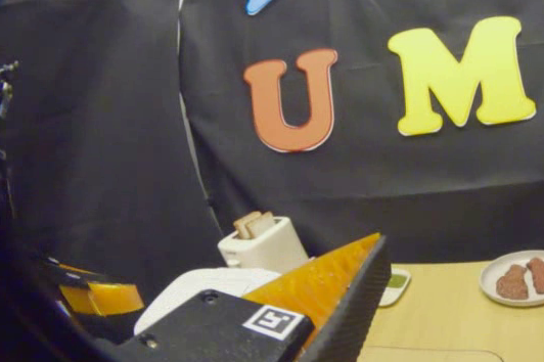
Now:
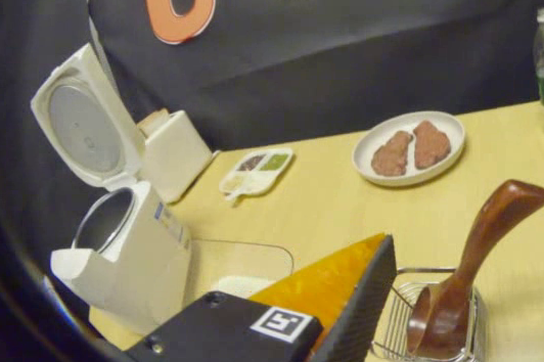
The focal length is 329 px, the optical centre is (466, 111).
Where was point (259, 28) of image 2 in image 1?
[376, 158]
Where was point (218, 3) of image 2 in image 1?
[335, 126]
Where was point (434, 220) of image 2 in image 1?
out of view
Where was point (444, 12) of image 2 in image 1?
out of view
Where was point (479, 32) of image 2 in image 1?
out of view
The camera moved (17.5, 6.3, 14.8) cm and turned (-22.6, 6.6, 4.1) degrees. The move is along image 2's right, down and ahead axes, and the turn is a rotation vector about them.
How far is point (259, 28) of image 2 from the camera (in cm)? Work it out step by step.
In image 1: (376, 158)
Lens distortion: too large to triangulate
Estimated depth ≈ 65.5 cm
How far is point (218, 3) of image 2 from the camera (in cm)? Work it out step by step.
In image 1: (335, 126)
Lens distortion: too large to triangulate
Estimated depth ≈ 61.3 cm
